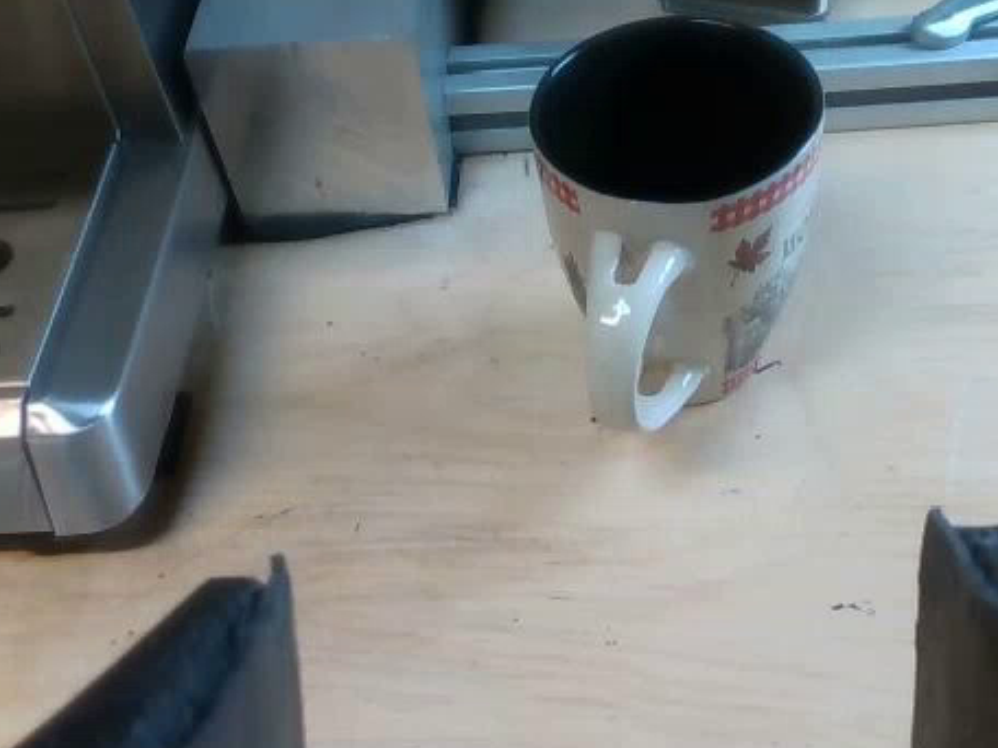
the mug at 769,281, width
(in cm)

around 7.5cm

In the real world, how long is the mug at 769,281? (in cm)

around 11.7cm

